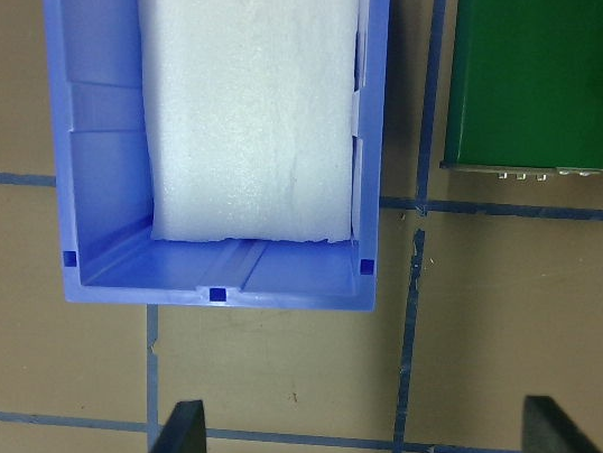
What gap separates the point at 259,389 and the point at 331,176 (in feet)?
0.724

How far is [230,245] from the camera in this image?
42.7cm

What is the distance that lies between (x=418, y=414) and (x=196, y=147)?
32.0 centimetres

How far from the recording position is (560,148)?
364 millimetres

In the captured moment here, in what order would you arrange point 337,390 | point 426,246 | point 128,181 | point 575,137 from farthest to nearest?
point 337,390 > point 426,246 > point 128,181 > point 575,137

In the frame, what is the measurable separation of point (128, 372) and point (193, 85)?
27.9 centimetres

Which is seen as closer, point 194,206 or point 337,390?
point 194,206

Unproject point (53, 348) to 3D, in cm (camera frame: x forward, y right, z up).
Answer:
(50.3, -23.6, -11.6)

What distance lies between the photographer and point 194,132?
0.418 metres

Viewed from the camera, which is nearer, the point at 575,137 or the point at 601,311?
the point at 575,137

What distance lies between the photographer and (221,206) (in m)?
0.429

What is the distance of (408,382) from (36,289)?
0.358 meters

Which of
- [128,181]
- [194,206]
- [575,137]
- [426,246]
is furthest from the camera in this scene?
[426,246]

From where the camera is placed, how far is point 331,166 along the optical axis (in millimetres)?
417

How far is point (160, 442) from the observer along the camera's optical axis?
124mm

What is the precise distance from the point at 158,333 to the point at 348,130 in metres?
0.259

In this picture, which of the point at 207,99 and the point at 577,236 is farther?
the point at 577,236

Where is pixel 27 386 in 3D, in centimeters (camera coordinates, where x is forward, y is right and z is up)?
(51.3, -26.6, -15.5)

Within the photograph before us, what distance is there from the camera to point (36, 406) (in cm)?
51.7

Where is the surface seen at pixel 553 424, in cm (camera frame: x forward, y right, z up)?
(12.4, 6.1, -4.8)

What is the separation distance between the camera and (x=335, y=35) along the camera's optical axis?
39.8 cm

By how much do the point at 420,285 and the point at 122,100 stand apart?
0.292 meters

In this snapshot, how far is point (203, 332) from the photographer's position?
48.9 centimetres
